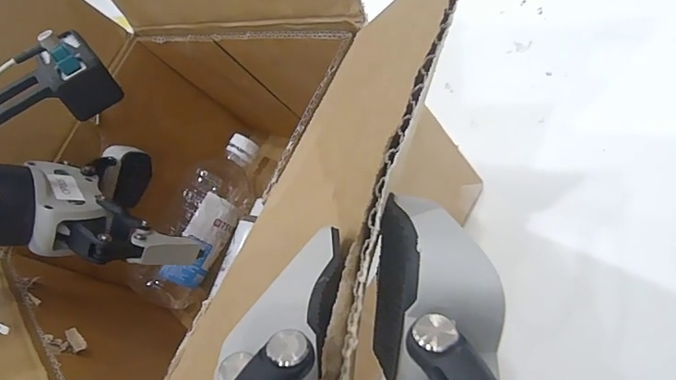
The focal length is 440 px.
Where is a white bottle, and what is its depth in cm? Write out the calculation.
Location: (217, 195)
Opposite edges: (153, 302), (255, 144)
Size in pixels = √((255 − 153)² + (302 − 144)²) = 188 px
Physical size ≈ 17.7 cm
Distance from the camera = focal length × physical size ÷ size in pixels = 440 × 17.7 ÷ 188 = 41.4 cm
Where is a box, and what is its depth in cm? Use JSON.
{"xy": [217, 47], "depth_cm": 31.2}
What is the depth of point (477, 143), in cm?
33.1
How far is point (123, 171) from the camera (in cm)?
38.1
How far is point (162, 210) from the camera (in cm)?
41.9
